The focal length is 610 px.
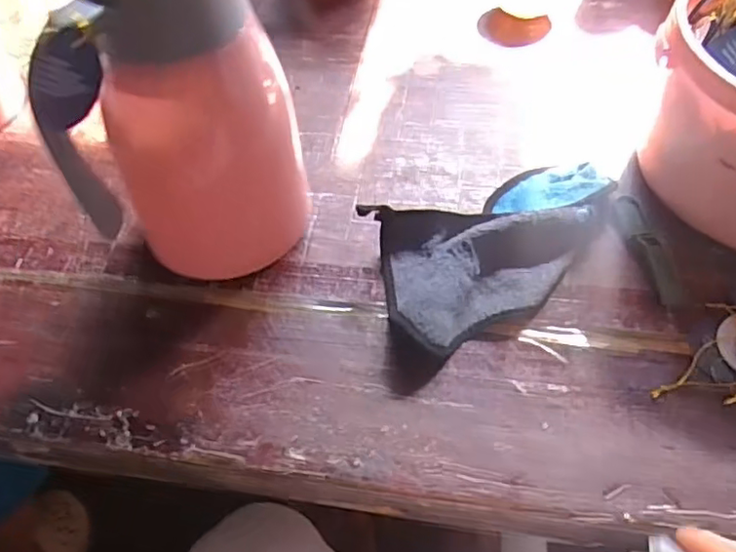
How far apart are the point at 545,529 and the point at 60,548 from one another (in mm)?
759

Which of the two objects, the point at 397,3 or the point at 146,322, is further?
the point at 397,3

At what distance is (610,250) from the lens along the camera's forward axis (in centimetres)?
47.9

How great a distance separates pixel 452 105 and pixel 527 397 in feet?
1.006

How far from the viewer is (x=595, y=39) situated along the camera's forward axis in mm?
660

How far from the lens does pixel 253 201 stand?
45.2cm

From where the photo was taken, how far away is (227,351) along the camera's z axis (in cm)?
44.1

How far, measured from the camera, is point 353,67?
0.638 m

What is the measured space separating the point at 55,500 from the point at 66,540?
0.059 meters

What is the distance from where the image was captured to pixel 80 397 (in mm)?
418

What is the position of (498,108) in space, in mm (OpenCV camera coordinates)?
(126, -161, 593)

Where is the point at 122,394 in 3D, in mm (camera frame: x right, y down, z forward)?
(-172, 83, 419)

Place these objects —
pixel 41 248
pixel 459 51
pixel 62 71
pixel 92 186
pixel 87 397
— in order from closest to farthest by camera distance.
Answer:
1. pixel 62 71
2. pixel 92 186
3. pixel 87 397
4. pixel 41 248
5. pixel 459 51

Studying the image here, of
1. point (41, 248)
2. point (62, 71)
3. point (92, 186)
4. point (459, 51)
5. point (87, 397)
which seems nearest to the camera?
point (62, 71)

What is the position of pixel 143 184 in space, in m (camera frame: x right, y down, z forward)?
(-0.160, -0.065, 0.427)

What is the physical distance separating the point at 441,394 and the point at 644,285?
0.179m

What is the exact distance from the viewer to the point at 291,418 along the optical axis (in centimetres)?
40.8

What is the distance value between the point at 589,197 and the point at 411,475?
26.7 centimetres

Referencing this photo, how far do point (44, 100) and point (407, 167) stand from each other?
0.313m

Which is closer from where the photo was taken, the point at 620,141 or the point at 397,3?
the point at 620,141

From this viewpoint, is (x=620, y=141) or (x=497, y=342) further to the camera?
(x=620, y=141)

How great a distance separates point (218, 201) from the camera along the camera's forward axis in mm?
444

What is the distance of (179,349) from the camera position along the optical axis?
1.448 ft
